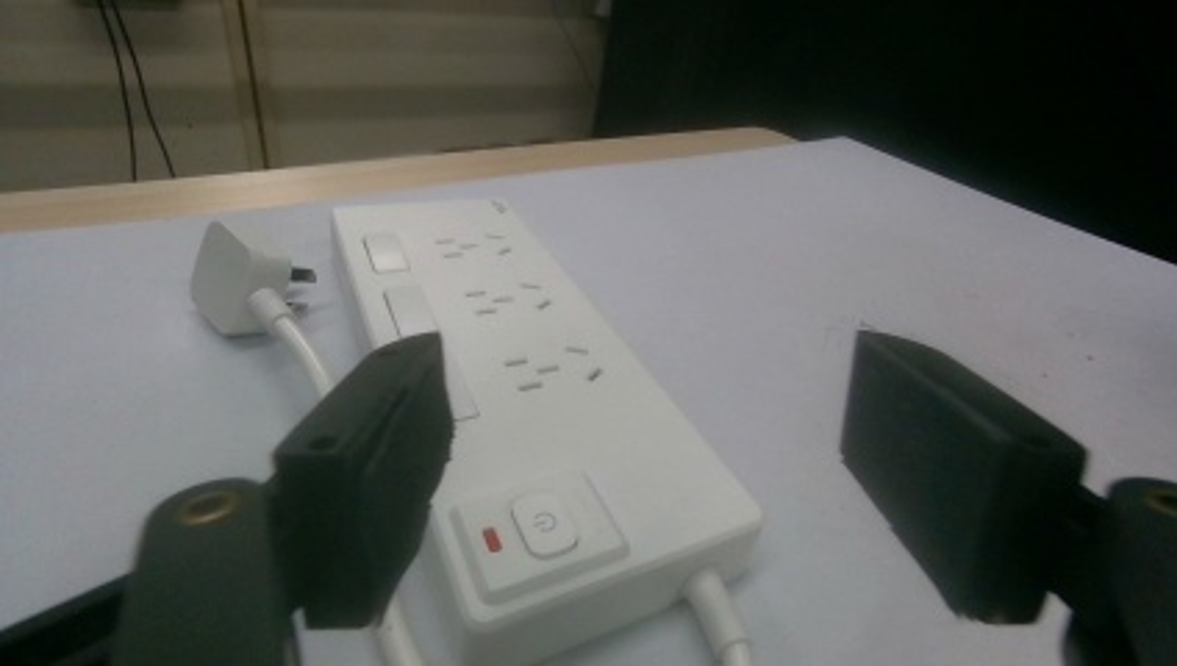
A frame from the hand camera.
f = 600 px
If I poke the left side of the power strip, as seen in the image, does it move closer to the plug?
No
If this photo were turned upside down, would the plug show up to the right or left of the switch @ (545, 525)?
Right
